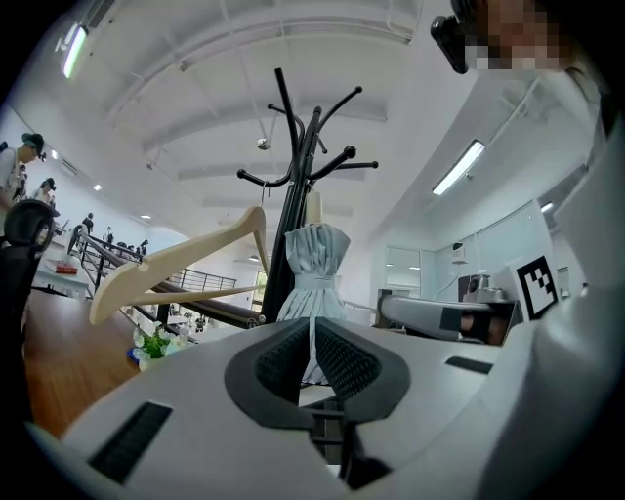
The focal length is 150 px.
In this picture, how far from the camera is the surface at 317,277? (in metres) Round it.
0.20 m.
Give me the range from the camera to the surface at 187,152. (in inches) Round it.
96 in.
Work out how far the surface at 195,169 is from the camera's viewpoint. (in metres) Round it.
2.95 m.
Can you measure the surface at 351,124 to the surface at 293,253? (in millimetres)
2634 mm.
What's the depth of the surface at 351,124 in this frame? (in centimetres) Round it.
187 cm.
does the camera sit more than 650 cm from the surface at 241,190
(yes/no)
No.
